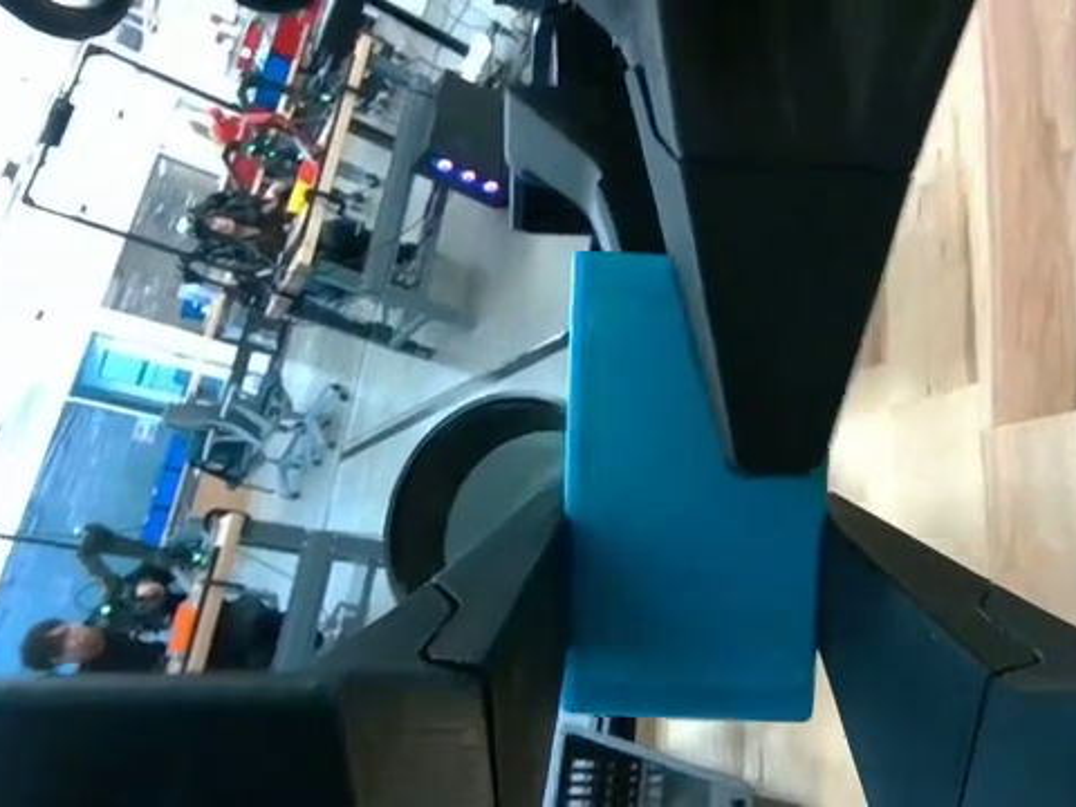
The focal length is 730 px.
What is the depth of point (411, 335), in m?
3.685
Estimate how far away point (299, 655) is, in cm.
252.5
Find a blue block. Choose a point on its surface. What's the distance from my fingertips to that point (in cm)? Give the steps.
Where the fingertips would meet: at (701, 536), depth ≈ 11.0 cm
Blue block: at (698, 536), depth ≈ 9.1 cm
Ahead = object depth − fingertip depth = 9.1 − 11.0 = -1.9 cm
Right of the fingertips ≈ -0.2 cm
Down from the fingertips ≈ -0.3 cm
Distance = √(ahead² + right² + down²) = √((-1.9)² + (-0.2)² + (-0.3)²) = 1.9 cm
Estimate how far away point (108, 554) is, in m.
3.296
